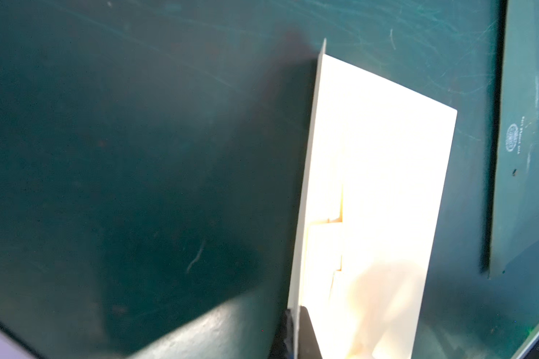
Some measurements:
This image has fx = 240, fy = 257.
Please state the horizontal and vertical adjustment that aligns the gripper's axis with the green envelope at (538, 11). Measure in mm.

It's 181 millimeters to the right and 105 millimeters up in the gripper's frame.

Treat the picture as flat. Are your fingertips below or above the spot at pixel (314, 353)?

In the picture, the fingertips are above the spot at pixel (314, 353).

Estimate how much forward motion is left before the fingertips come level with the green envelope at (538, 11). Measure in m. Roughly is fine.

Around 0.15 meters to go.

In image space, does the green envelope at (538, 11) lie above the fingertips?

Yes.

